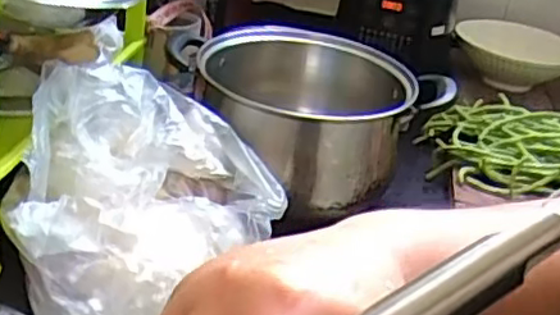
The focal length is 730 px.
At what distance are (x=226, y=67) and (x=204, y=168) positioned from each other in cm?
33.0

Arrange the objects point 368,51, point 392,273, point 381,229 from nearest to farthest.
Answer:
point 392,273
point 381,229
point 368,51

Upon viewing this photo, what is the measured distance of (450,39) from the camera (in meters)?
1.171

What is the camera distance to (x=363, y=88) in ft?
3.577

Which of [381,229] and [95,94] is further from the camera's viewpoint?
[95,94]

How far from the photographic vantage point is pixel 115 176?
0.702 m

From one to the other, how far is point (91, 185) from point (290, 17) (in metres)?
0.900

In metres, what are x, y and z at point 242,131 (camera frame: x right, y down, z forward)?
(-0.041, -0.029, 0.799)

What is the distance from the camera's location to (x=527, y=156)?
94.5 centimetres

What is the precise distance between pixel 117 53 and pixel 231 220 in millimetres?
367

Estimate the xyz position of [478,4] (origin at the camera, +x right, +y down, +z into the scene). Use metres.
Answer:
(0.327, -0.256, 1.250)

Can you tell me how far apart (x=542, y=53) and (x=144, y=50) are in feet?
2.376

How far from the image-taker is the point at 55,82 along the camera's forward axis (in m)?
0.729

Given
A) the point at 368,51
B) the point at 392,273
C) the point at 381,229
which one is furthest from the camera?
the point at 368,51

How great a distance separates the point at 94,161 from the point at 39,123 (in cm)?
6.4

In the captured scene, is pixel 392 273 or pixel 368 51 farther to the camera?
pixel 368 51

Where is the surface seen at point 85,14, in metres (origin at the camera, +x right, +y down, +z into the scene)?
(-0.199, -0.145, 0.724)

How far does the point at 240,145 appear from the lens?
2.334ft

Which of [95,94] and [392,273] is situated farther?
[95,94]

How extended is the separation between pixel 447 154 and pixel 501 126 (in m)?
0.086

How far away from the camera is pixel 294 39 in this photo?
39.22 inches

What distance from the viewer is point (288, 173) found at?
806 millimetres

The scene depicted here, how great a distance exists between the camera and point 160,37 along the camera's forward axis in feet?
3.325
